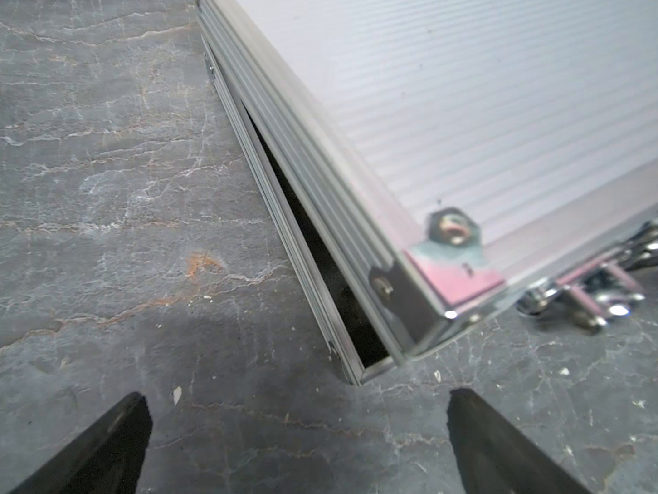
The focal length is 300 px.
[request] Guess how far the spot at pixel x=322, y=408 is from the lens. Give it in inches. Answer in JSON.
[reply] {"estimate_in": 5.7}
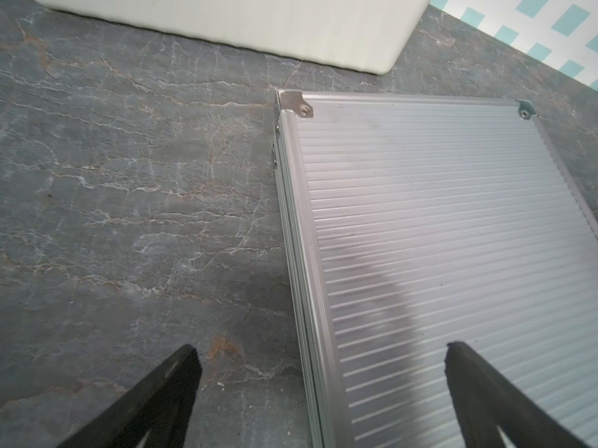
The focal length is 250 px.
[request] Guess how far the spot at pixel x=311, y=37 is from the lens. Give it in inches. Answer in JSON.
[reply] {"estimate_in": 8.4}
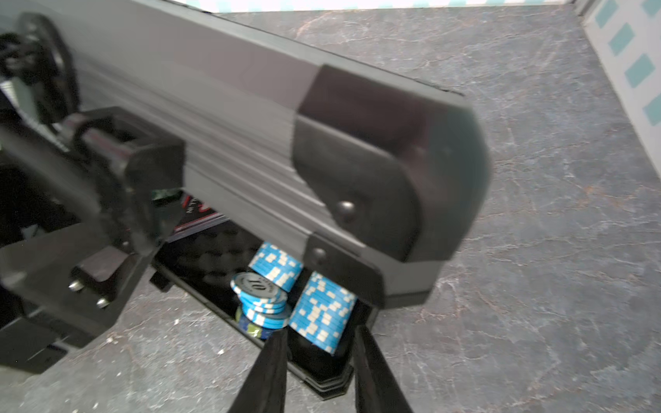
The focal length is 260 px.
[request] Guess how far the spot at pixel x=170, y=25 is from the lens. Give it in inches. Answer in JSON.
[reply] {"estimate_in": 3.1}
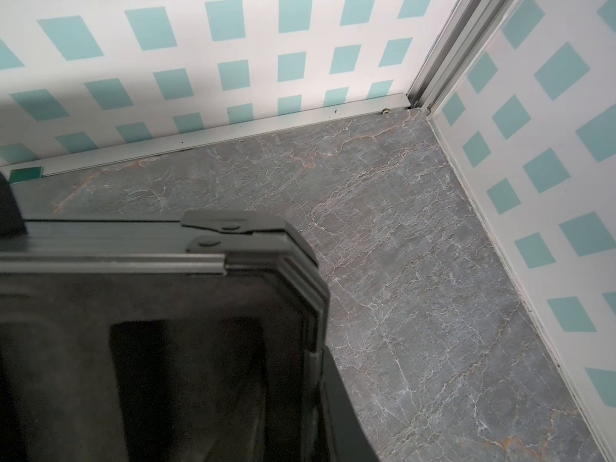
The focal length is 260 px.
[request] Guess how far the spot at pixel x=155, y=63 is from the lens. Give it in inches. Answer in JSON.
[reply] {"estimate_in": 9.1}
